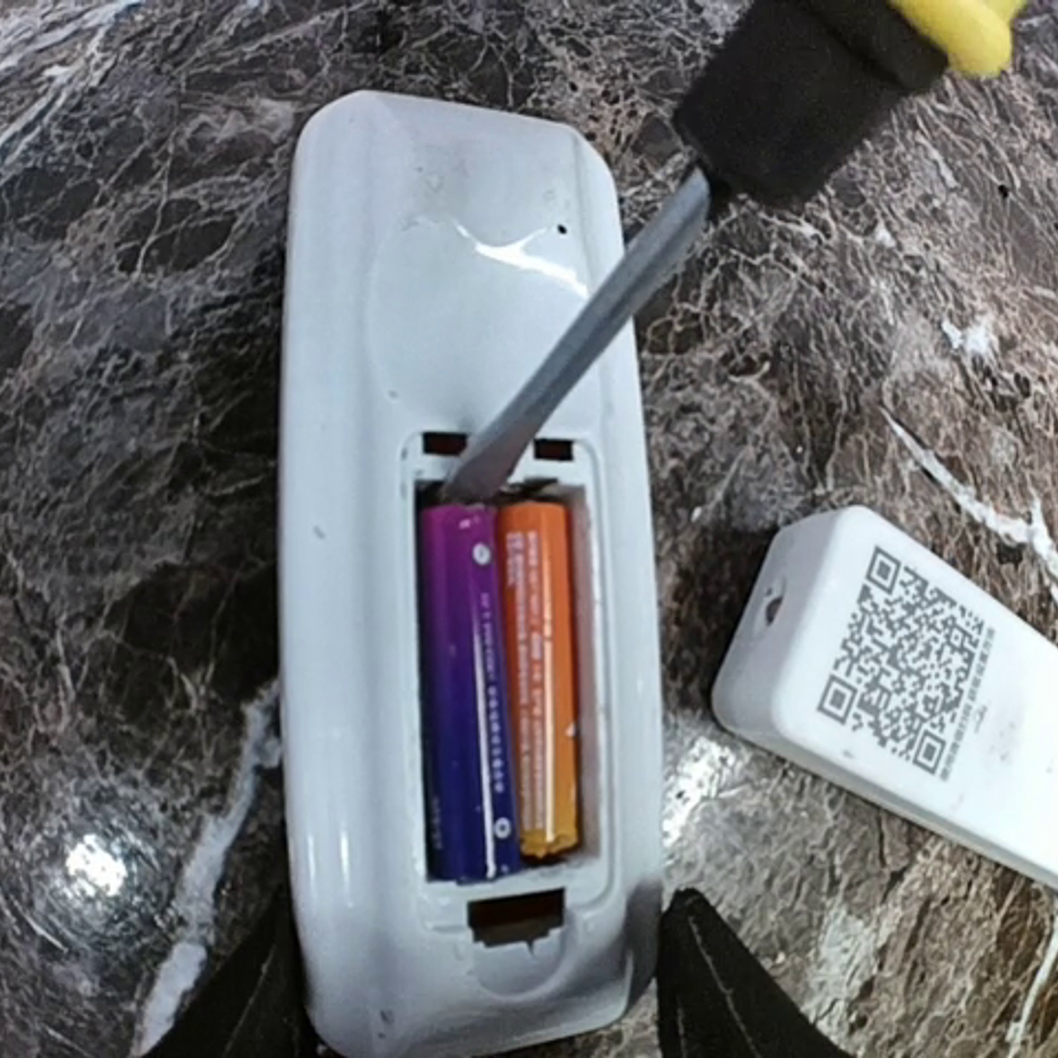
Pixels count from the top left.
Along its longest axis, how long is the purple battery, in millimetres? Digits only. 42
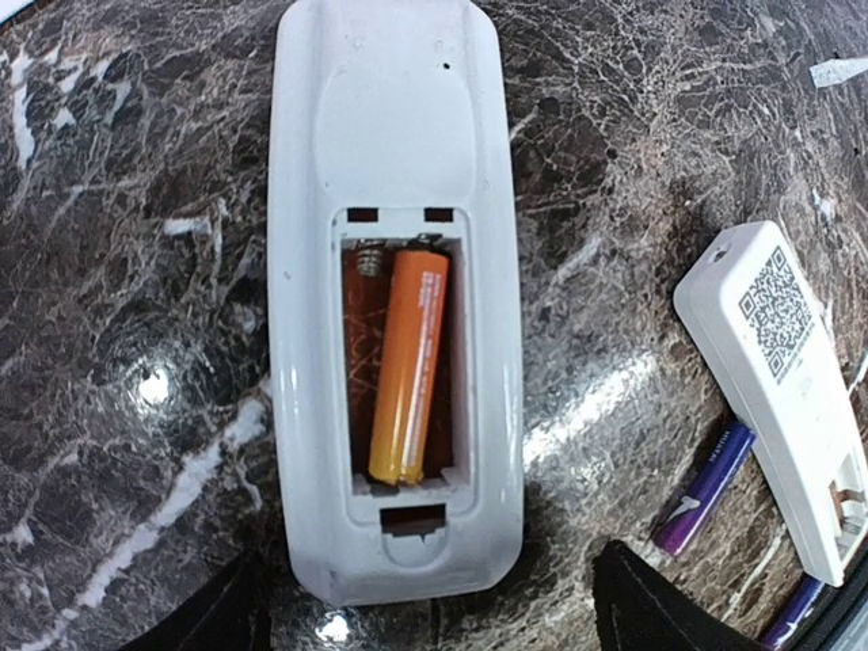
Along its longest axis, how long is the orange battery, in millimetres? Digits only. 43
